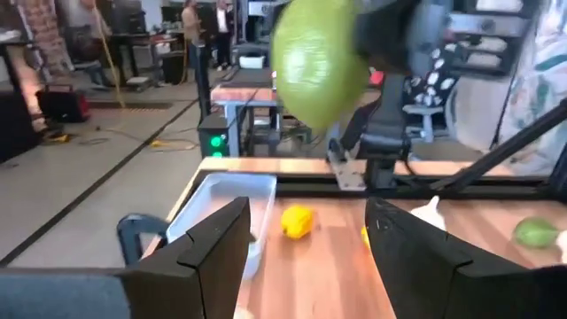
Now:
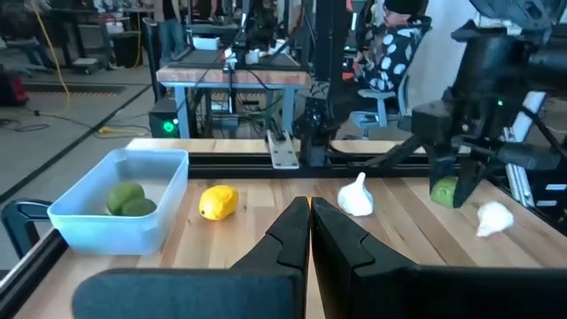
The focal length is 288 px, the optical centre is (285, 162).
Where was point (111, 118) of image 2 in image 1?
[160, 132]
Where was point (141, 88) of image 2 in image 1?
[187, 103]
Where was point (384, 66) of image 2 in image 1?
[431, 81]
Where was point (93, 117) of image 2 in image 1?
[145, 131]
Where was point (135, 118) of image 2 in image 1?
[182, 132]
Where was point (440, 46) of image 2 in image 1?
[490, 59]
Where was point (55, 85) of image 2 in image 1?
[111, 102]
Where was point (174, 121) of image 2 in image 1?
[222, 137]
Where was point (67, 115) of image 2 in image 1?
[123, 130]
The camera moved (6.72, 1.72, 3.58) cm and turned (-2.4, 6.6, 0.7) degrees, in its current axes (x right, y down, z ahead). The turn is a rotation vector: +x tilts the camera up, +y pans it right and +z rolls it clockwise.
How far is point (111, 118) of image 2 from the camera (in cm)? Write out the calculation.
In image 1: (160, 132)
Lens distortion: small
With the camera's turn undone = (160, 132) rotated by (2.4, -6.6, -0.7) degrees = (117, 119)
Shift in x = 117 - 111 = 6 px, too small to triangulate
Depth by eye ≈ 308.7 cm
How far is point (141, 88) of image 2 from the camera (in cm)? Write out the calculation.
In image 1: (187, 103)
Lens distortion: small
With the camera's turn undone = (187, 103) rotated by (2.4, -6.6, -0.7) degrees = (146, 89)
Shift in x = 146 - 141 = 5 px, too small to triangulate
Depth by eye ≈ 417.6 cm
